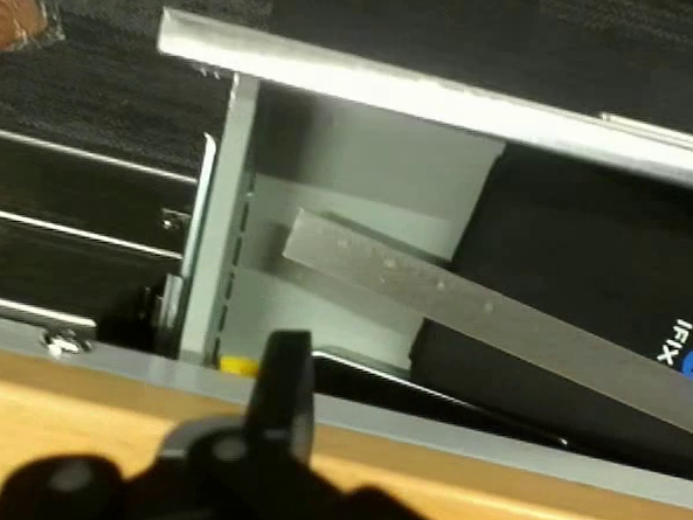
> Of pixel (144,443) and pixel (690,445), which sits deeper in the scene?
pixel (690,445)
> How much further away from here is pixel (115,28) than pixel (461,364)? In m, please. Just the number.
0.867
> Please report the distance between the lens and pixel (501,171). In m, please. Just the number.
0.437
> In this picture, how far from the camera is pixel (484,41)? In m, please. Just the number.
1.292
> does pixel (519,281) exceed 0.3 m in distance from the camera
Yes
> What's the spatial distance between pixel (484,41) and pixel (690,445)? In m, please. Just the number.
0.953
